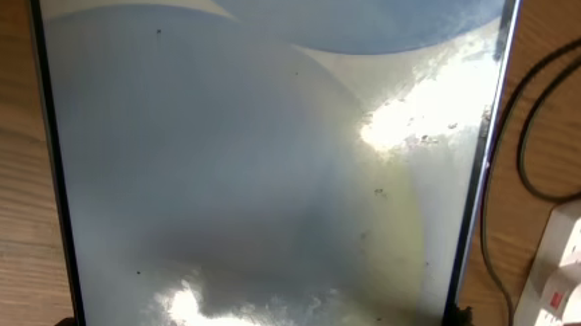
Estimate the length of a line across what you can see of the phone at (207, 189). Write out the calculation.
Physical size ≈ 7.6 cm
Edges: (57, 189), (478, 189)
Apparent size = 478 − 57 = 421 px
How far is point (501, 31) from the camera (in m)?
0.07
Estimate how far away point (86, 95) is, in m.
0.07
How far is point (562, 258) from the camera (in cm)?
42.0
